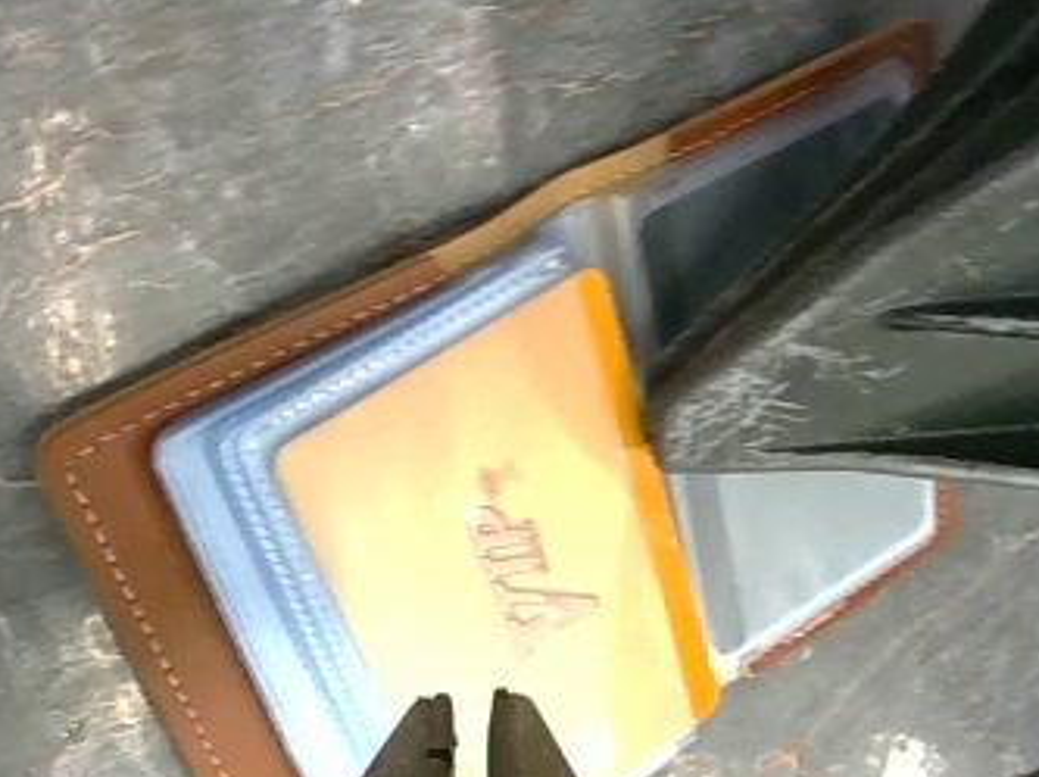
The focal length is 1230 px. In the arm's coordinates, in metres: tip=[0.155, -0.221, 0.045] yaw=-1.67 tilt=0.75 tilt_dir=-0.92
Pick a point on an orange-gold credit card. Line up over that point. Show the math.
Orange-gold credit card: at (469, 503)
Where the gripper would land: (356, 652)
Gap right in the image ≈ 0.019 m
Gap up in the image ≈ 0.018 m
Image right, in the arm's axes = (cos(yaw), sin(yaw)) = (cos(-1.67), sin(-1.67)) = (-0.099, -0.995)
Image up, in the arm's axes = (-sin(yaw), cos(yaw)) = (0.995, -0.099)
Move = gap right · image right + gap up · image up = 0.019 · (-0.099, -0.995) + 0.018 · (0.995, -0.099) = (0.016, -0.021) m
Target = tip + move = (0.155, -0.221) + (0.016, -0.021) = (0.171, -0.242) m
Length of the move = √(0.016² + (-0.021)²) = 0.026 m
Already lined up (within 0.02 m)? 0.026 ≥ 0.02, so no
